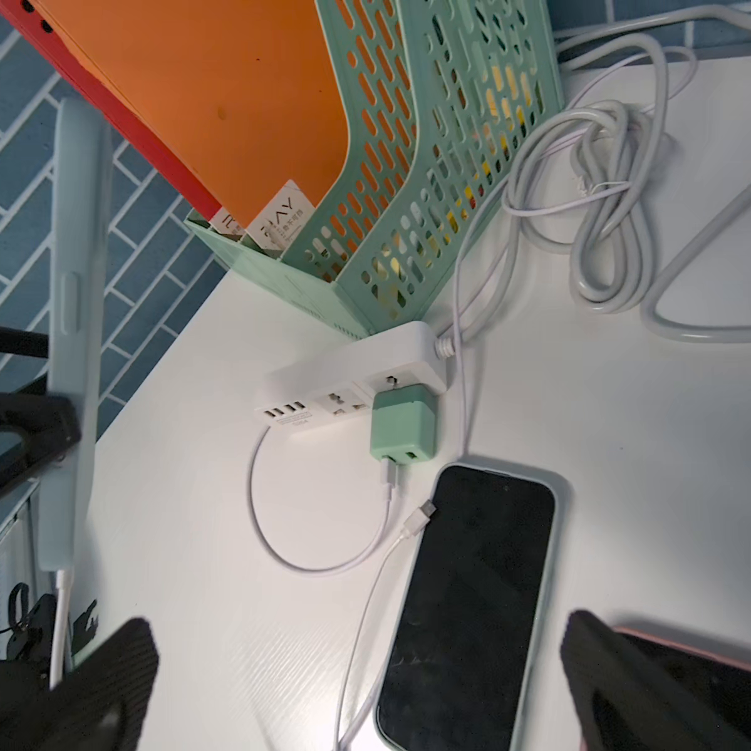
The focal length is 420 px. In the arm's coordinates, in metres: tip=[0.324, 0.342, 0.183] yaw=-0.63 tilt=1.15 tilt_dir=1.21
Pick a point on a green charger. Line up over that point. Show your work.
Green charger: at (406, 408)
Going straight down, the gripper lands at: (512, 670)
Error right in the picture ~ -0.034 m
Error up in the picture ~ 0.138 m
Picture right, in the arm's axes = (cos(yaw), sin(yaw)) = (cos(-0.63), sin(-0.63)) = (0.808, -0.589)
Picture up, in the arm's axes = (-sin(yaw), cos(yaw)) = (0.589, 0.808)
Move = error right * picture right + error up * picture up = -0.034 * (0.808, -0.589) + 0.138 * (0.589, 0.808) = (0.054, 0.132) m
New position = tip + move = (0.324, 0.342) + (0.054, 0.132) = (0.378, 0.474) m
Length of the move = sqrt(0.054**2 + 0.132**2) = 0.143 m
Already lined up (within 0.02 m)? 0.143 >= 0.02, so no
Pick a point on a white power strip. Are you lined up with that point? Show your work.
White power strip: at (323, 389)
Going straight down, the gripper lands at: (512, 670)
Error right in the picture ~ -0.094 m
Error up in the picture ~ 0.166 m
Picture right, in the arm's axes = (cos(yaw), sin(yaw)) = (cos(-0.63), sin(-0.63)) = (0.808, -0.589)
Picture up, in the arm's axes = (-sin(yaw), cos(yaw)) = (0.589, 0.808)
Move = error right * picture right + error up * picture up = -0.094 * (0.808, -0.589) + 0.166 * (0.589, 0.808) = (0.022, 0.189) m
New position = tip + move = (0.324, 0.342) + (0.022, 0.189) = (0.346, 0.531) m
Length of the move = sqrt(0.022**2 + 0.189**2) = 0.190 m
Lined up (within 0.02 m)? 0.190 >= 0.02, so no
